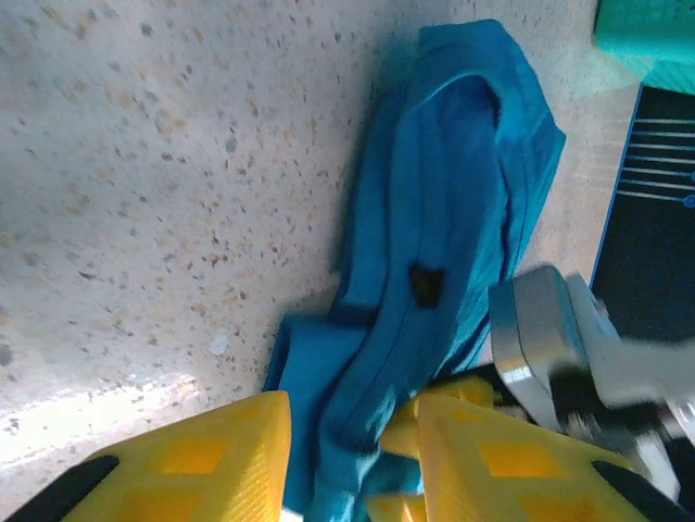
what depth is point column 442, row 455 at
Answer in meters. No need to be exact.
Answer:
I'd estimate 0.07 meters.
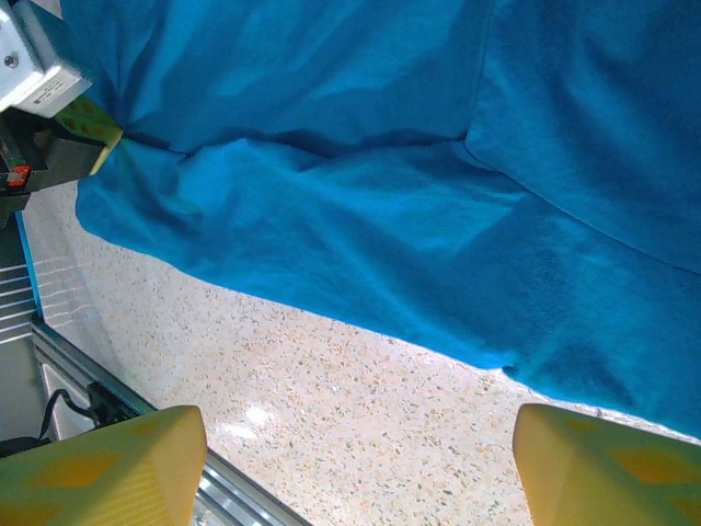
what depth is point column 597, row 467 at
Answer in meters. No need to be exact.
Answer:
I'd estimate 0.06 meters.
